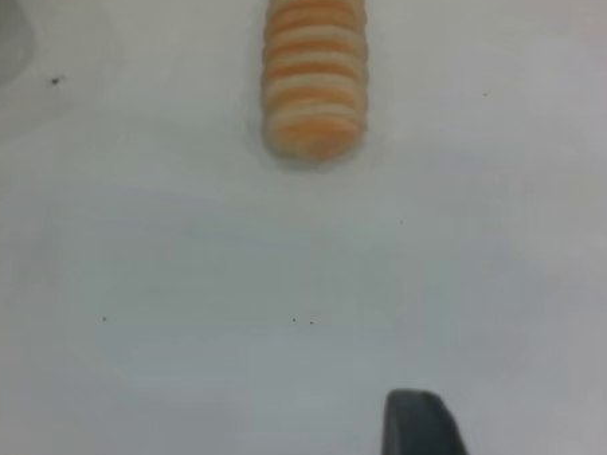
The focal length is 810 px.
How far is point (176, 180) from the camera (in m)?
0.497
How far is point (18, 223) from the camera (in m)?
0.488
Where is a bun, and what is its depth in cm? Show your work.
Location: (312, 58)
Edge pixels: (262, 59), (367, 59)
Apparent size = 367 − 262 = 105 px
True size ≈ 6.3 cm
Distance = focal length × true size ÷ apparent size = 810 × 6.3 ÷ 105 = 48.6 cm
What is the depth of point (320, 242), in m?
0.475
